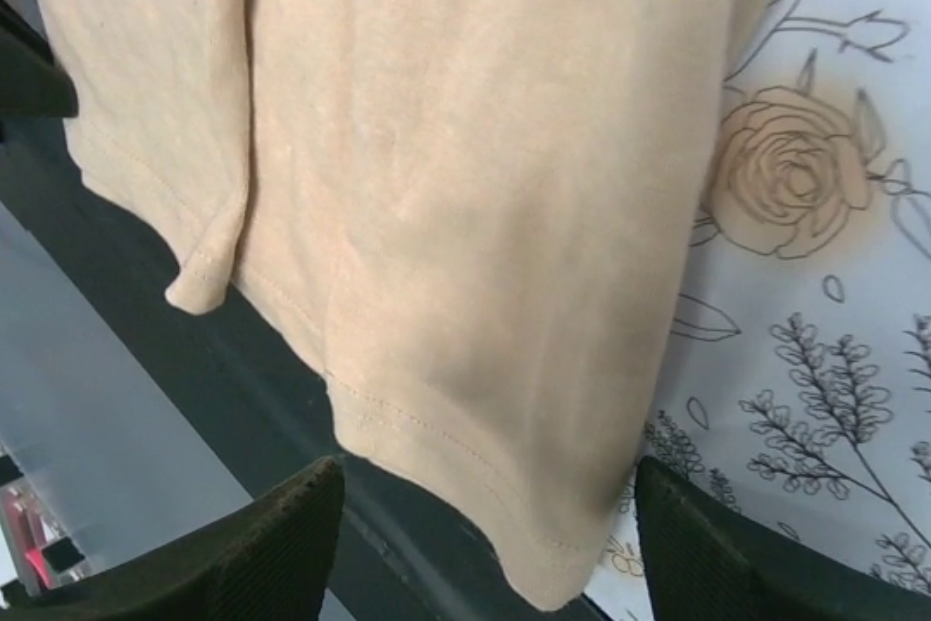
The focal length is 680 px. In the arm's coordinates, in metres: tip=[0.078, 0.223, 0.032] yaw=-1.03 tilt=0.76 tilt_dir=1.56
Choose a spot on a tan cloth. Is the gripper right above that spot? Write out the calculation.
Tan cloth: pixel (437, 161)
Where the gripper would land: (526, 442)
Error right in the image ≈ -0.028 m
Error up in the image ≈ 0.060 m
Image right, in the arm's axes = (cos(yaw), sin(yaw)) = (cos(-1.03), sin(-1.03)) = (0.515, -0.857)
Image up, in the arm's axes = (-sin(yaw), cos(yaw)) = (0.857, 0.515)
Move = error right · image right + error up · image up = -0.028 · (0.515, -0.857) + 0.060 · (0.857, 0.515) = (0.037, 0.055) m
Target = tip + move = (0.078, 0.223) + (0.037, 0.055) = (0.115, 0.278) m
Distance to move = √(0.037² + 0.055²) = 0.066 m
Lined up (within 0.02 m)? 0.066 ≥ 0.02, so no
